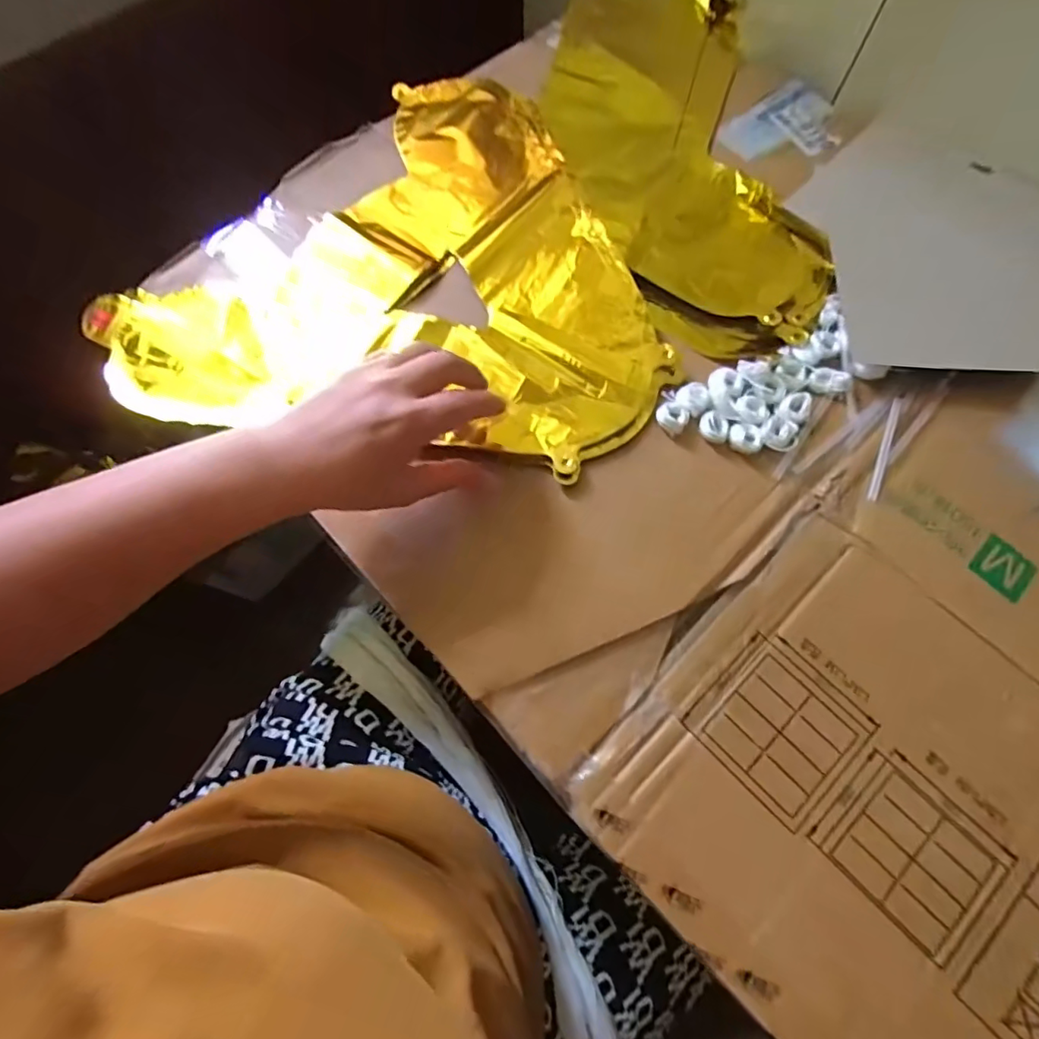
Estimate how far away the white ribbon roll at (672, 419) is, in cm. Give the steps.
Edge pixels: (656, 409), (686, 428)
Actual size ≈ 2.4 cm
Size in the image = √((686 − 656)² + (428 − 409)²) = 36 px
Focal length ≈ 540 px
Distance from the camera = focal length × actual size ÷ size in the image = 540 × 2.4 ÷ 36 = 36.0 cm
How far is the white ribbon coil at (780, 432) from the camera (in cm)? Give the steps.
Edge pixels: (764, 435), (799, 435)
Actual size ≈ 2.4 cm
Size in the image = 799 − 764 = 35 px
Distance from the camera = focal length × actual size ÷ size in the image = 540 × 2.4 ÷ 35 = 37.0 cm
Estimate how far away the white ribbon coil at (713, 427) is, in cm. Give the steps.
Edge pixels: (713, 410), (713, 444)
Actual size ≈ 2.3 cm
Size in the image = 444 − 410 = 34 px
Distance from the camera = focal length × actual size ÷ size in the image = 540 × 2.3 ÷ 34 = 36.5 cm
